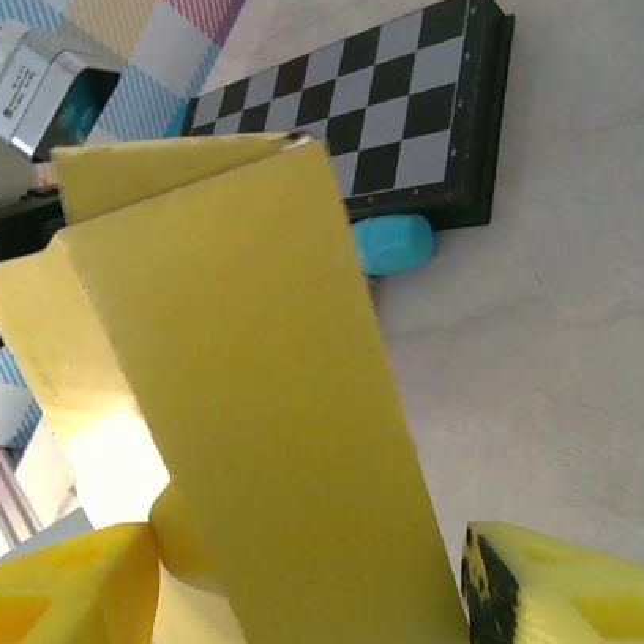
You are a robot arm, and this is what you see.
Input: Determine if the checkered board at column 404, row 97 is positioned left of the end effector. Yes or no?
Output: no
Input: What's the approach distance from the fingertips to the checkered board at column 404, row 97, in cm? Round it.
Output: 44
